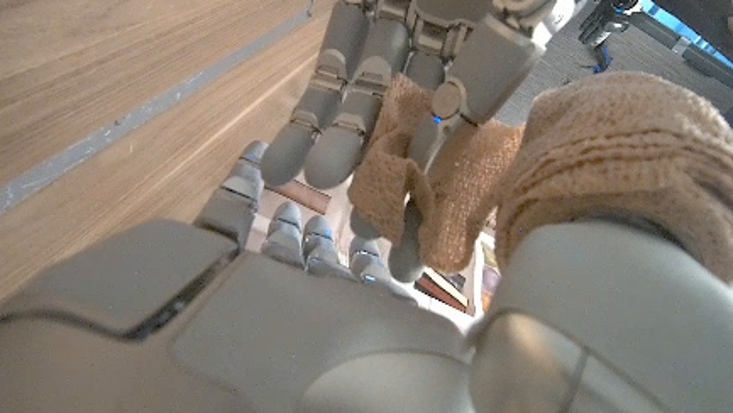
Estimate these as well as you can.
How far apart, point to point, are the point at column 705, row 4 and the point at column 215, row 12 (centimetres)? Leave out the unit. 175.6
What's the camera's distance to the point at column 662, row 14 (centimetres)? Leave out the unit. 143.7
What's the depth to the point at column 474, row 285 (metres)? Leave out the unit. 0.716
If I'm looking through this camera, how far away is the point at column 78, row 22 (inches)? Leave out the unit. 9.1
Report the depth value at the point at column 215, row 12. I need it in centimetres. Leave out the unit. 35.2
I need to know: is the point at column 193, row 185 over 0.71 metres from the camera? No
